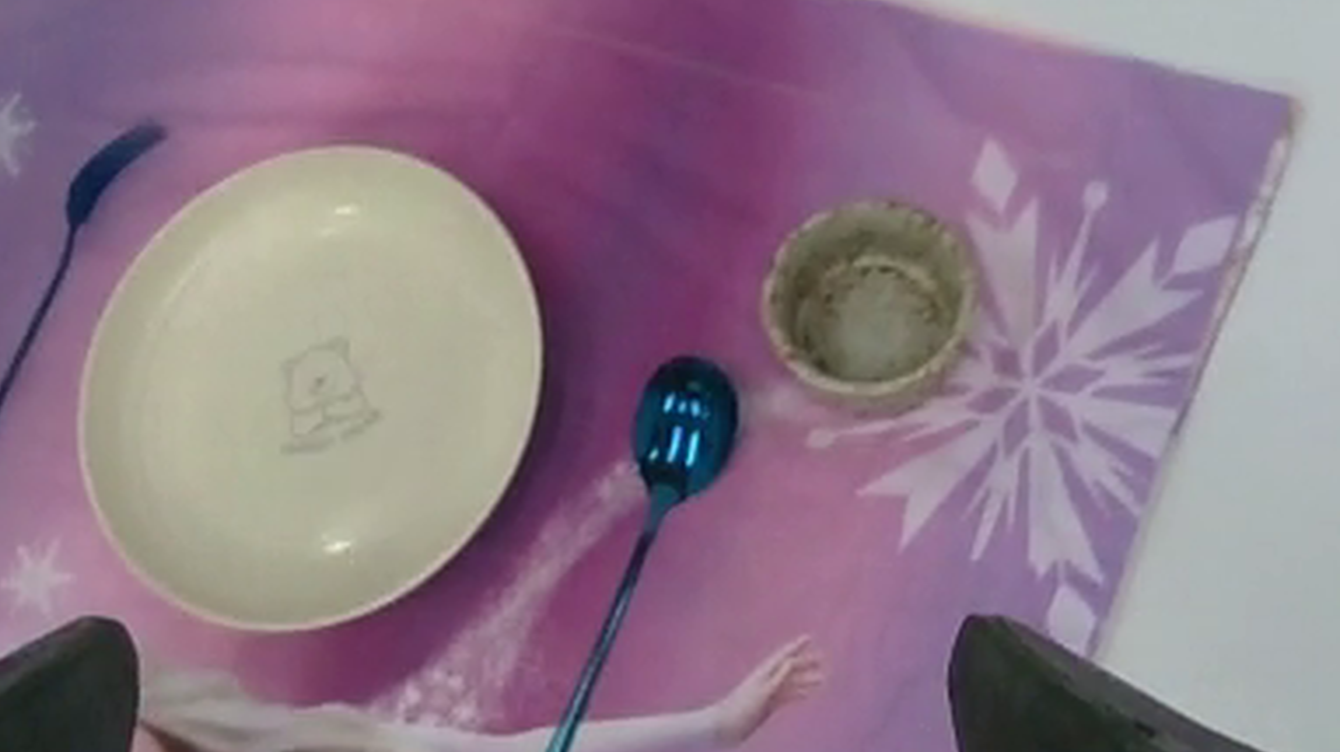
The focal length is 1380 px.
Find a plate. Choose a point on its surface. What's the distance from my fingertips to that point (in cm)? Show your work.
Where the fingertips would meet: at (539, 646), depth ≈ 14.9 cm
Plate: at (313, 369), depth ≈ 56.2 cm
Ahead = object depth − fingertip depth = 56.2 − 14.9 = 41.3 cm
Right of the fingertips ≈ -10.3 cm
Down from the fingertips ≈ -5.7 cm
Distance = √(ahead² + right² + down²) = √(41.3² + (-10.3)² + (-5.7)²) = 42.9 cm
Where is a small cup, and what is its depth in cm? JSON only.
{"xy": [872, 288], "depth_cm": 50.9}
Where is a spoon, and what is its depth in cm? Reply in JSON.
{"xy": [687, 414], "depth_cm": 49.5}
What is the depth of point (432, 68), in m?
0.59
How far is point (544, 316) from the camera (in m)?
0.54
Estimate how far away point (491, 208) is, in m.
0.56
